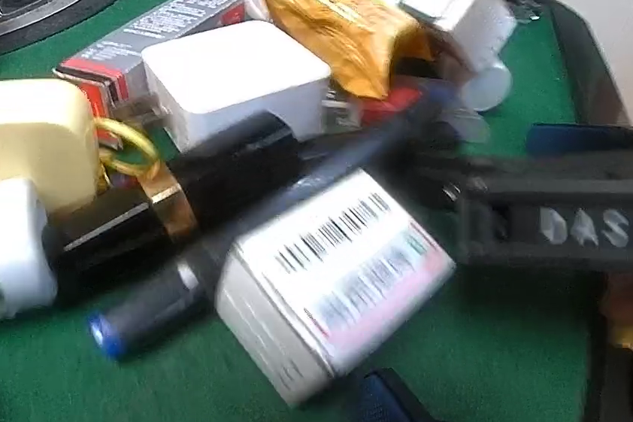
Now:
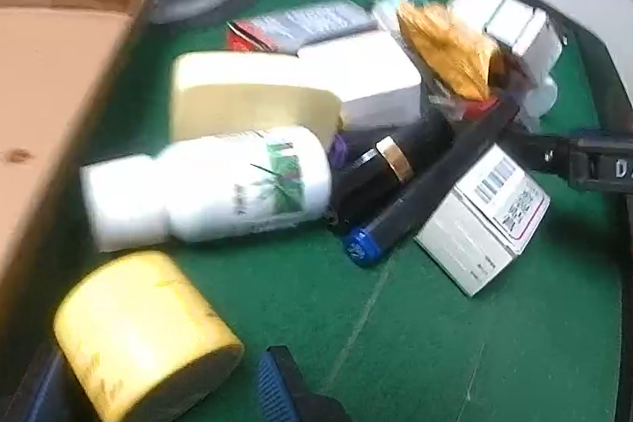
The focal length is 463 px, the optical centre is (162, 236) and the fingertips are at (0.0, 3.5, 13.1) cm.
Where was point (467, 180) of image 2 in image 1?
[265, 240]
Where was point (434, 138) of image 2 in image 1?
[252, 173]
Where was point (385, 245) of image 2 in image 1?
[134, 339]
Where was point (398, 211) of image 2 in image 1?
[155, 290]
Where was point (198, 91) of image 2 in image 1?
out of view
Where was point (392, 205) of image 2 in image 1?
[153, 280]
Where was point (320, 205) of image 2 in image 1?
[34, 288]
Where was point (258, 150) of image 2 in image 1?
out of view
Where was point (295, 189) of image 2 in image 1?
out of view
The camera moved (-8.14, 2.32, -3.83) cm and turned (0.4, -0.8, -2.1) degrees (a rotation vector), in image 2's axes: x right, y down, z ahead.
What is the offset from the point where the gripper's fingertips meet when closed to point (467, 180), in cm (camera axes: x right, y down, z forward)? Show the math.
Match in image 1: (265, 240)
Lens distortion: too large to triangulate
Depth ≈ 13.3 cm
Right of the camera ≈ 10.4 cm
Down from the camera ≈ -1.9 cm
Offset = (right, down, depth) - fingertips = (10.4, -1.9, 13.3) - (0.0, 3.5, 13.1) = (10.4, -5.4, 0.2) cm
Between the fingers? no
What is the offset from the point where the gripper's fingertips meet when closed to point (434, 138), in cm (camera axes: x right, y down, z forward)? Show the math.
Match in image 1: (252, 173)
Lens distortion: too large to triangulate
Depth ≈ 16.2 cm
Right of the camera ≈ 11.1 cm
Down from the camera ≈ -4.0 cm
Offset = (right, down, depth) - fingertips = (11.1, -4.0, 16.2) - (0.0, 3.5, 13.1) = (11.1, -7.5, 3.1) cm
Between the fingers? no
